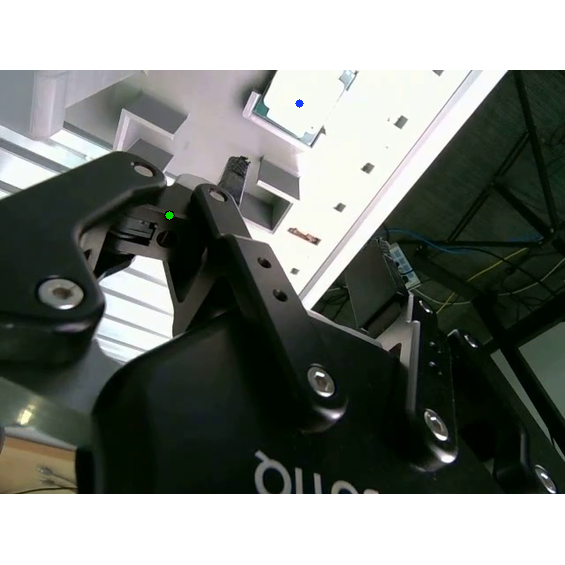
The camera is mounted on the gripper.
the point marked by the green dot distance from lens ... 10 cm
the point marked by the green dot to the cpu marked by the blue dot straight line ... 17 cm
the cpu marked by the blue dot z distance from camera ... 23 cm
